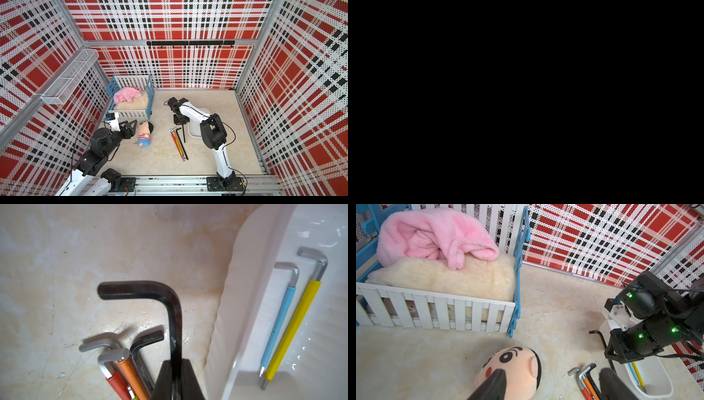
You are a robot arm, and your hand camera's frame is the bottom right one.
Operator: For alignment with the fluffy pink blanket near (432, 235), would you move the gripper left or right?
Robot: Left, that's it.
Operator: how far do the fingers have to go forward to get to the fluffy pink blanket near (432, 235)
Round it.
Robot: Approx. 23 centimeters.
